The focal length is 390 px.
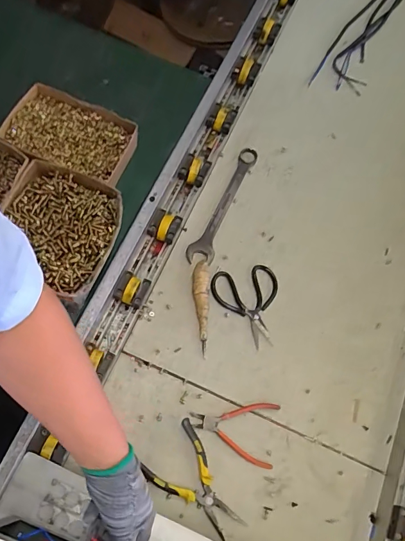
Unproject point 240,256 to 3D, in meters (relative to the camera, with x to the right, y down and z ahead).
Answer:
(0.069, -0.019, 0.809)

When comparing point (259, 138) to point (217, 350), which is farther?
point (259, 138)

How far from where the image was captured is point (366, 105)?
1075mm

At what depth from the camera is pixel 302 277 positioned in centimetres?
81.9

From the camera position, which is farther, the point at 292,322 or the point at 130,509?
the point at 292,322

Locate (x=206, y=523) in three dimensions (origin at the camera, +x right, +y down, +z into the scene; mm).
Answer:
(8, 405, 574)

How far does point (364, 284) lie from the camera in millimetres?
843

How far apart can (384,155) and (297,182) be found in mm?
210

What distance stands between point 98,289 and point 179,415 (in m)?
0.253

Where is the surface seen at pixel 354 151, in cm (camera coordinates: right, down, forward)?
(32.9, -25.0, 99.6)

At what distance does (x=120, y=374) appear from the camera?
2.146 feet

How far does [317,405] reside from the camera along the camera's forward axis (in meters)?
0.700

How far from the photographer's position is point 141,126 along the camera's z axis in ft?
2.713

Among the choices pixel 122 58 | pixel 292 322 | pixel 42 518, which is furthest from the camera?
pixel 122 58

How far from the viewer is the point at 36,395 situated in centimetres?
34.9

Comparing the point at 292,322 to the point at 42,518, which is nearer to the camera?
the point at 42,518

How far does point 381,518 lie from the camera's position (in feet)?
2.084

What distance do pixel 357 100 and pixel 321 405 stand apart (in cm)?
75.7

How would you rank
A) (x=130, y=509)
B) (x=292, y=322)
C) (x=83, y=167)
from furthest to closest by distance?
(x=292, y=322) > (x=83, y=167) > (x=130, y=509)

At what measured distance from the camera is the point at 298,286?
2.642ft

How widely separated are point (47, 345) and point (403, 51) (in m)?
1.171

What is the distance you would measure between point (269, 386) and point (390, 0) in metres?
1.219

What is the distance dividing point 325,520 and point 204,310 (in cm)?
40.3
